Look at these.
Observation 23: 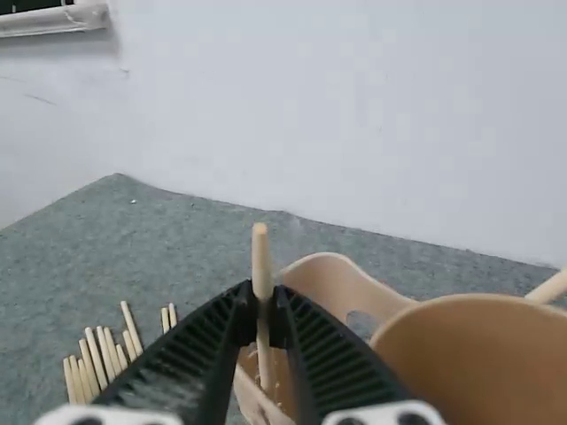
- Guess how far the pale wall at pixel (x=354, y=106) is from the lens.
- About 0.447 m.
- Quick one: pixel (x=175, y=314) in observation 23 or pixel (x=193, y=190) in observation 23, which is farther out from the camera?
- Pixel (x=193, y=190) in observation 23.
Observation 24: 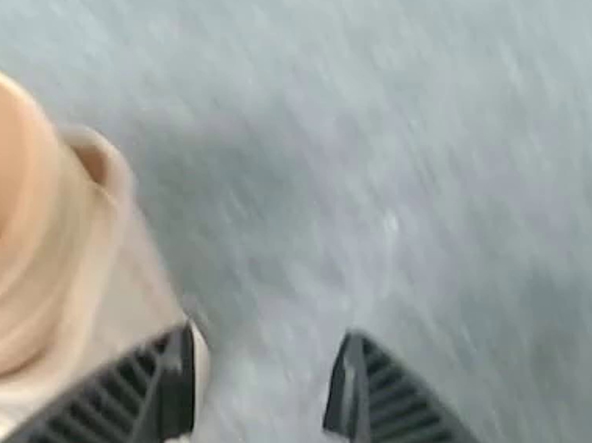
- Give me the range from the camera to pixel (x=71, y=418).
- About 0.098 m.
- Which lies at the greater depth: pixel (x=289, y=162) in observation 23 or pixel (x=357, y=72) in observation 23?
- Pixel (x=289, y=162) in observation 23.
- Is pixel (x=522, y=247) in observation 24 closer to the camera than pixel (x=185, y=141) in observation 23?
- Yes.
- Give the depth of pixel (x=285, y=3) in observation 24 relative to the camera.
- About 0.389 m.
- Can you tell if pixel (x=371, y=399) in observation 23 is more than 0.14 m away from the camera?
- No.
